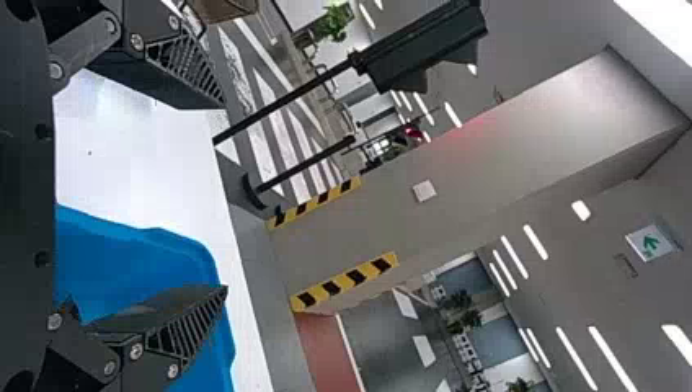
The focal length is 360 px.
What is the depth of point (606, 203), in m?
3.314
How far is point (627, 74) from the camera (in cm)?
225.0
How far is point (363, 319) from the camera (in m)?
4.062
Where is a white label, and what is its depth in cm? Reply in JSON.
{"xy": [650, 242], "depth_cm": 268.0}
